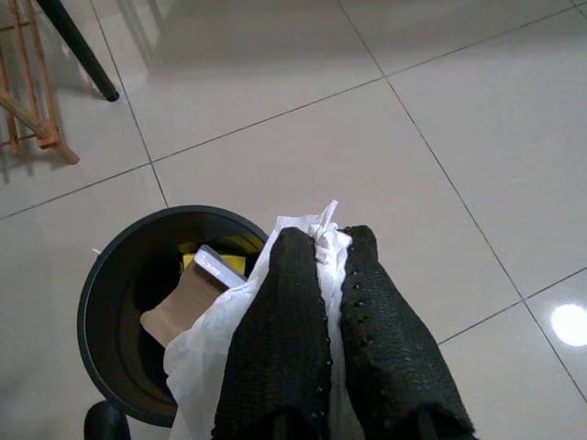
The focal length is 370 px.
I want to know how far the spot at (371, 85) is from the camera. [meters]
0.822
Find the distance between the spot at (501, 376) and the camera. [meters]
0.646
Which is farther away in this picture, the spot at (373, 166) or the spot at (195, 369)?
spot at (373, 166)
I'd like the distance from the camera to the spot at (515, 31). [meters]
0.884
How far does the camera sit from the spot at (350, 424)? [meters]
0.061
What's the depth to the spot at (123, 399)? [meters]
0.387
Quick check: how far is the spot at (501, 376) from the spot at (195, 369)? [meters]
0.728
